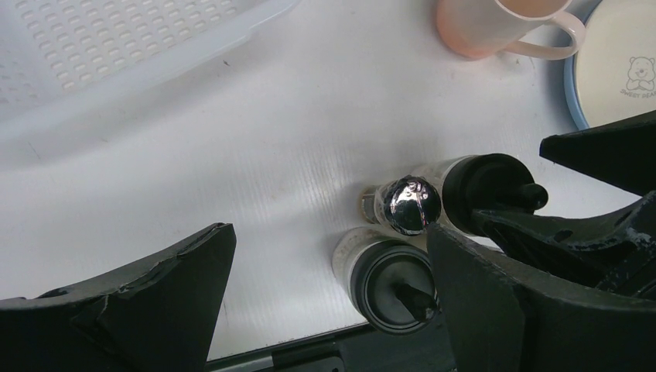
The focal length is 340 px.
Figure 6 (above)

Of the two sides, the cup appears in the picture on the right.
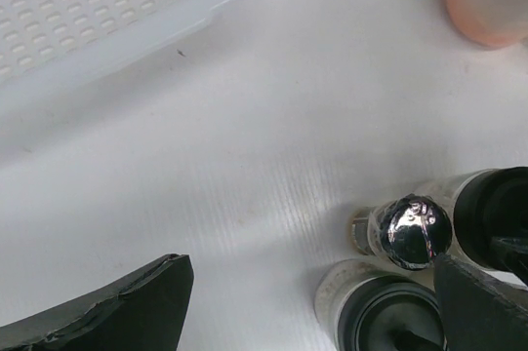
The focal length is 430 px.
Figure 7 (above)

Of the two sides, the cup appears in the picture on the right.
